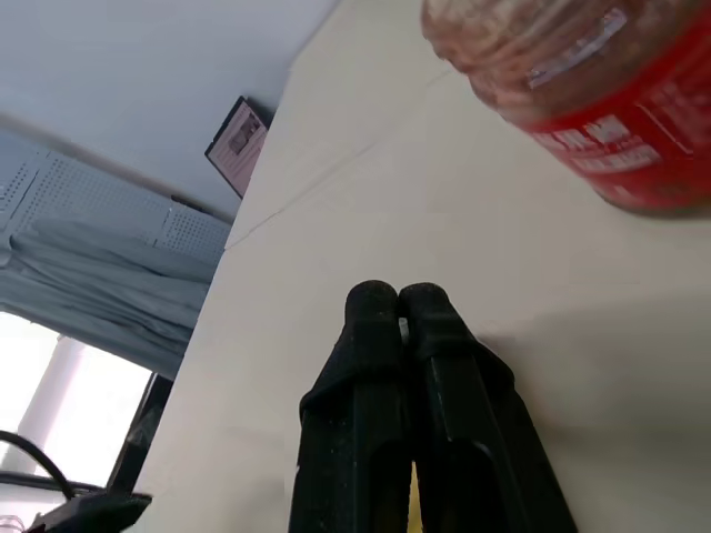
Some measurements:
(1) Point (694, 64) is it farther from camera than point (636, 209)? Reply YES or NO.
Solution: NO
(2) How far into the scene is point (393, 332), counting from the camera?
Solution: approx. 7.6 cm
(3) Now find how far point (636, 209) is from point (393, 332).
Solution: approx. 9.2 cm
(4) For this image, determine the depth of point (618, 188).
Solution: approx. 11.5 cm
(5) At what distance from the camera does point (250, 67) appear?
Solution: approx. 88.6 cm
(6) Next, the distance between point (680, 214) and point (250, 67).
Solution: approx. 91.0 cm
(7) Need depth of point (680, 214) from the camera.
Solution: approx. 11.9 cm
